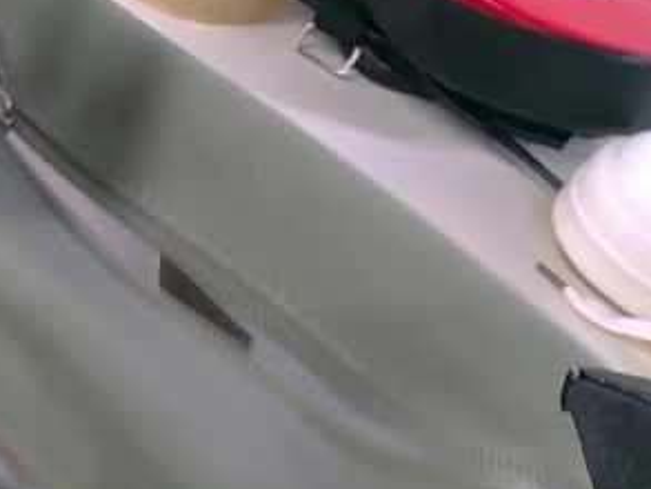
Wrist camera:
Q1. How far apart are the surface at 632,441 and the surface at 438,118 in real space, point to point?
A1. 418mm

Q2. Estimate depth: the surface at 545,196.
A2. 469mm

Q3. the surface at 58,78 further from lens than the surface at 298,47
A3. No

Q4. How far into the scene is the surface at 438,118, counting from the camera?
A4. 501mm

